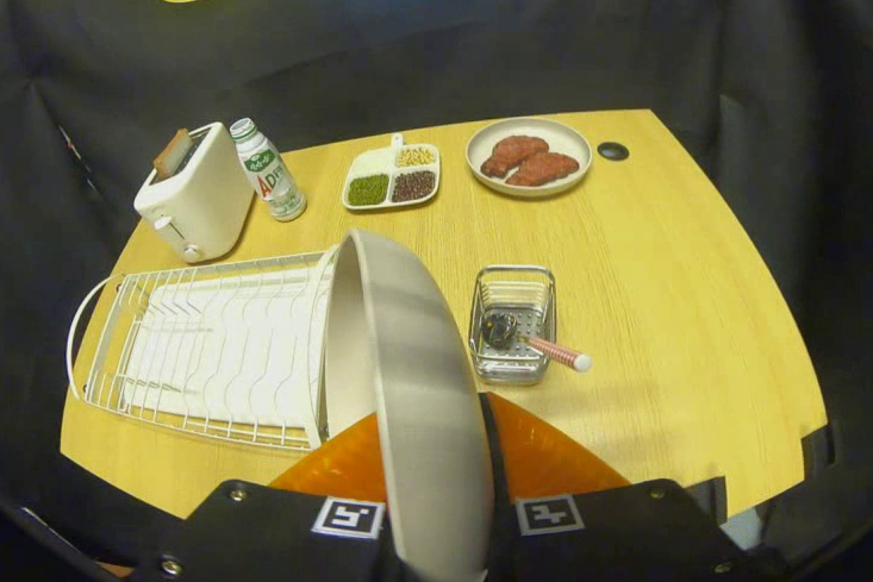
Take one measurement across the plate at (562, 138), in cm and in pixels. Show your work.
Physical span ≈ 20.9 cm
Opposite edges: (466, 157), (592, 157)
Apparent span = 592 - 466 = 126 px
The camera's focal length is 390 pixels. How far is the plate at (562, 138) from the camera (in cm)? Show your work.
Distance = focal length * physical span / apparent span = 390 * 20.9 / 126 = 64.7 cm
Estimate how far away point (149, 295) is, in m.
0.519
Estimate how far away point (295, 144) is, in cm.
84.7
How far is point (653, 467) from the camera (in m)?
0.287
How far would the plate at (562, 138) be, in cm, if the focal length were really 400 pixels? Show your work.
Distance = focal length * physical span / apparent span = 400 * 20.9 / 126 = 66.3 cm
